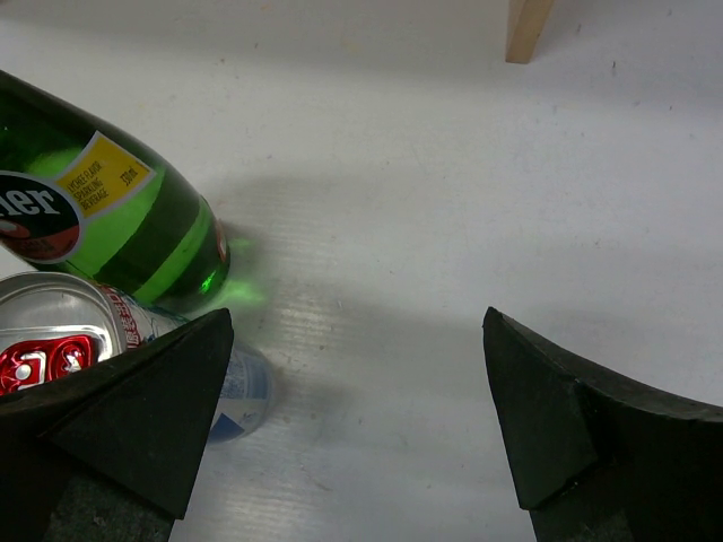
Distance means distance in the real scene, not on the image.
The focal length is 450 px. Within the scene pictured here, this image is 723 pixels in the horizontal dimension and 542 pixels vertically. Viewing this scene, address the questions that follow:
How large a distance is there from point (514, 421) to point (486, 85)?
231mm

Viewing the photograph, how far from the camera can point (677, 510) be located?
0.06 metres

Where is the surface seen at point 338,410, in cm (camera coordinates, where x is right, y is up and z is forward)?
(-1.7, -7.3, 22.9)

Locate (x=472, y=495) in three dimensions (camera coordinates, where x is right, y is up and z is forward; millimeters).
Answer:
(50, -110, 215)

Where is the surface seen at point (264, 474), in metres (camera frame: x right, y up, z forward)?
(-0.053, -0.103, 0.221)

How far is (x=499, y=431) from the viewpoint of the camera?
0.730ft

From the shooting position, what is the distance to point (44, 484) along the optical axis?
67mm

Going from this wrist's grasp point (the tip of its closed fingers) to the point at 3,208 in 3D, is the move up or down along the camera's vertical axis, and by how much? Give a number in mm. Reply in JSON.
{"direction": "up", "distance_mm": 36}

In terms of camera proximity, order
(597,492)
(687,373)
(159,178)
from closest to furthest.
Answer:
(597,492) → (159,178) → (687,373)

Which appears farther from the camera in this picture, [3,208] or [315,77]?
[315,77]

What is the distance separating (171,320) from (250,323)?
0.09 m

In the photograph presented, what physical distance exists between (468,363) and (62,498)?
0.19m

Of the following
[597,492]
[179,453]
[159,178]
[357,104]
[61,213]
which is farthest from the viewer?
[357,104]

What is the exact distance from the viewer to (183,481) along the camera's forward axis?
0.373ft

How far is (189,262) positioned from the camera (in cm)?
20.0

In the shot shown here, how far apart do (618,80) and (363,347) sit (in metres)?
0.23

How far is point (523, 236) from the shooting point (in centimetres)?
25.1

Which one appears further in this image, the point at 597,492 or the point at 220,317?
the point at 220,317

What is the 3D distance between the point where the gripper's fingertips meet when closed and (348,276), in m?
0.10

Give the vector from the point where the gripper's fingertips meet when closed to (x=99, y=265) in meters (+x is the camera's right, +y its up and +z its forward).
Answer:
(-0.090, 0.019, 0.007)

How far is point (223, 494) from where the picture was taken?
0.721ft

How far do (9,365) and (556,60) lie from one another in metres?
0.32

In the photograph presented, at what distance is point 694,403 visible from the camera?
2.90 inches

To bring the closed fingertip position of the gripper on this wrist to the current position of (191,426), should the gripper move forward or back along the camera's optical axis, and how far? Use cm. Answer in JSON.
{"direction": "back", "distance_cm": 3.0}

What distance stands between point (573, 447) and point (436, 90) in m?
0.25

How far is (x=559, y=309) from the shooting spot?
0.24 m

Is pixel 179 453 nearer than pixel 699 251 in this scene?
Yes
